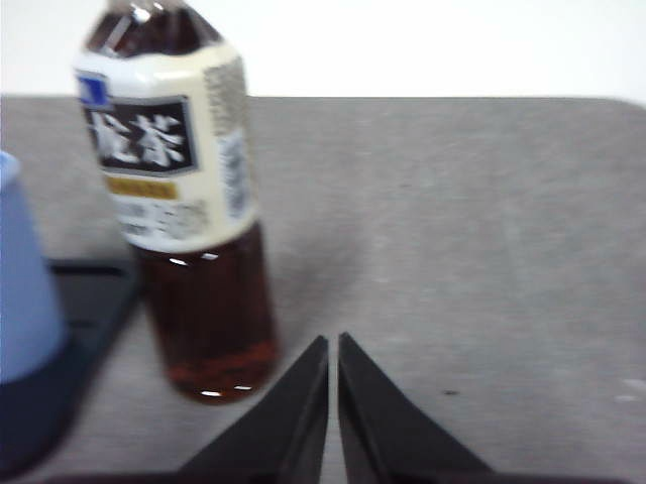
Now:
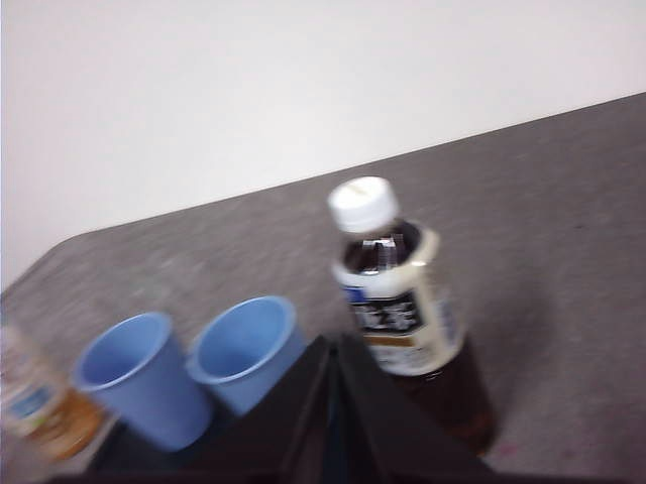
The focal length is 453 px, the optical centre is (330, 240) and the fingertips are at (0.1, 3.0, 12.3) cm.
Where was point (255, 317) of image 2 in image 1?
out of view
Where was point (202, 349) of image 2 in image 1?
out of view
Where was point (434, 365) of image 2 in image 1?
[203, 241]
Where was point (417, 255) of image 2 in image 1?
[201, 52]
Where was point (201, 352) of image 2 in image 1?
out of view
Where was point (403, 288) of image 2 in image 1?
[168, 91]
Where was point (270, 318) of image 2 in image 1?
out of view
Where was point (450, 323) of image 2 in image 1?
[237, 181]
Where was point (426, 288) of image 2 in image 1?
[207, 108]
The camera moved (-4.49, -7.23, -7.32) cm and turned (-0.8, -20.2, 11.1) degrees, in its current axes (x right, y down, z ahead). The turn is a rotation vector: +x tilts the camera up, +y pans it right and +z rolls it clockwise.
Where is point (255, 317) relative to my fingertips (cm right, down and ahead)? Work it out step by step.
Match in image 1: out of view, so can't triangulate
Depth by eye ≈ 37.0 cm
Right of the camera = (x − centre x) × depth / focal length = (255 − 330) × 37.0 / 453 = -6.1 cm
Down from the camera = (y − centre y) × depth / focal length = (317 − 240) × 37.0 / 453 = 6.3 cm
From the fingertips = (right, down, depth) − fingertips = (-6.1, 6.3, 37.0) − (0.1, 3.0, 12.3) = (-6.2, 3.3, 24.7) cm
Between the fingers? no
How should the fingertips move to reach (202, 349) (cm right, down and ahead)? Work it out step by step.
Match in image 1: out of view, so can't triangulate
Depth by eye ≈ 34.6 cm
Right of the camera = (x − centre x) × depth / focal length = (202 − 330) × 34.6 / 453 = -9.8 cm
Down from the camera = (y − centre y) × depth / focal length = (349 − 240) × 34.6 / 453 = 8.3 cm
From the fingertips = (right, down, depth) − fingertips = (-9.8, 8.3, 34.6) − (0.1, 3.0, 12.3) = (-9.9, 5.3, 22.3) cm
Between the fingers? no
